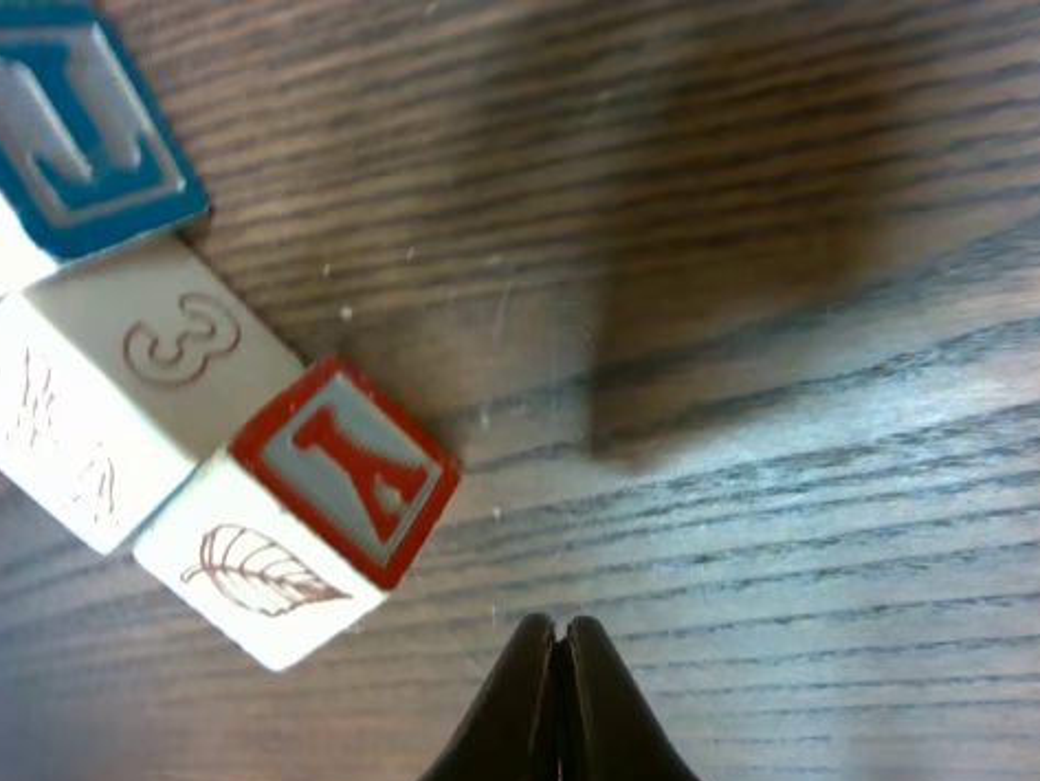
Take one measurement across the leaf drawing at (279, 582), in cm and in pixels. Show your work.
True span ≈ 1.9 cm
Edges: (201, 548), (324, 602)
Span in pixels = sqrt((324 - 201)^2 + (602 - 548)^2) = 134 px
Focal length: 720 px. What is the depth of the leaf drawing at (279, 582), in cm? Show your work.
Distance from the camera = focal length * true span / span in pixels = 720 * 1.9 / 134 = 10.2 cm
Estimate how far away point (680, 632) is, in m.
0.12
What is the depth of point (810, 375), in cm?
9.7
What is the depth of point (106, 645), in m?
0.17
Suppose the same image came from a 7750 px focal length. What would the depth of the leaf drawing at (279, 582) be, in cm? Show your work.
Distance from the camera = focal length * true span / span in pixels = 7750 * 1.9 / 134 = 109.9 cm
